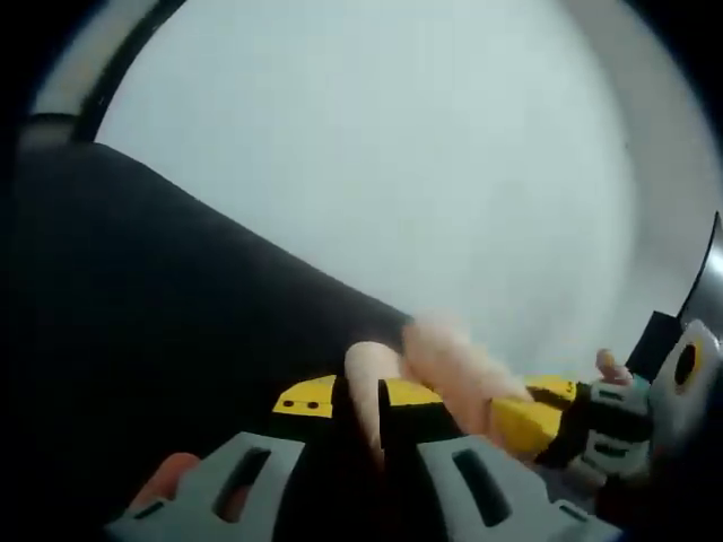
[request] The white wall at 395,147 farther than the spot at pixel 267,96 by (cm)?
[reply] 10
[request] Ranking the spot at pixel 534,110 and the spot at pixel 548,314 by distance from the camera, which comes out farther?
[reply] spot at pixel 548,314
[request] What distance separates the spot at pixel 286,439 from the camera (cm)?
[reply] 6
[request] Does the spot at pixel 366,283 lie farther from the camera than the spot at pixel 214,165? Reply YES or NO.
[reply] YES
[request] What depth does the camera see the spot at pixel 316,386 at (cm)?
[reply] 10
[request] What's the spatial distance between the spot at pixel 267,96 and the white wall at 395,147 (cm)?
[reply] 24
